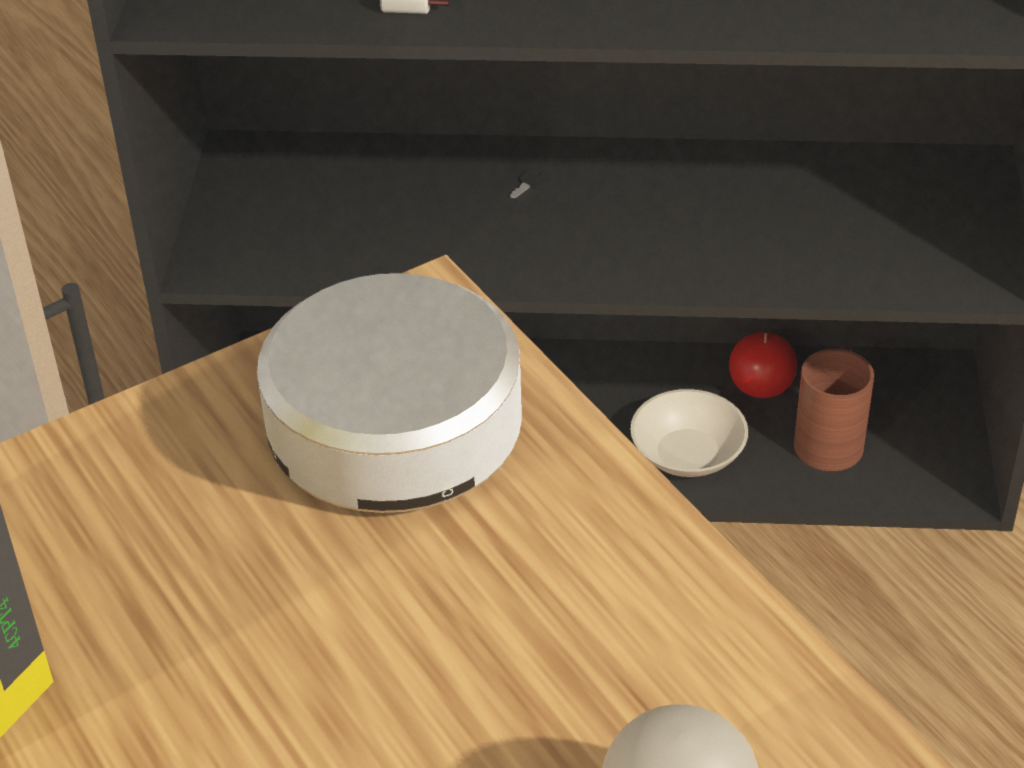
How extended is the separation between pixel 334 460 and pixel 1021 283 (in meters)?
1.139

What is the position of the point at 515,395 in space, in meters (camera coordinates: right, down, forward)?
(0.001, 0.004, 0.626)

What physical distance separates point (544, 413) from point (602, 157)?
1.140 m

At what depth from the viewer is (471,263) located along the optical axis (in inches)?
65.65

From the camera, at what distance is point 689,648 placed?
0.581 m

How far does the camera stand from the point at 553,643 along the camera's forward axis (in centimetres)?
58.3

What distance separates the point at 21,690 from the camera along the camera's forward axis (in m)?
0.563

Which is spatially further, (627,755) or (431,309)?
(431,309)

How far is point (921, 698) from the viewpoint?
1.647 m

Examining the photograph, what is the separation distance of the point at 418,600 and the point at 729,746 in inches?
4.99

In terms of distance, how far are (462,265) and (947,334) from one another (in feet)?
1.796

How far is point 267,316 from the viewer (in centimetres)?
197.5

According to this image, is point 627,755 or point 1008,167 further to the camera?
point 1008,167

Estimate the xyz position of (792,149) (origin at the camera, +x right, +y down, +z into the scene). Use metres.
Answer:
(0.256, -0.214, 1.774)

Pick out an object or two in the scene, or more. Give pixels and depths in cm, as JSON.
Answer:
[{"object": "can", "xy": [391, 392], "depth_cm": 61.3}]

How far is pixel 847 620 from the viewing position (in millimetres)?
1710

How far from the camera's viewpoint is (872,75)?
5.675 ft

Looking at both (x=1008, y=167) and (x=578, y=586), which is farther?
(x=1008, y=167)
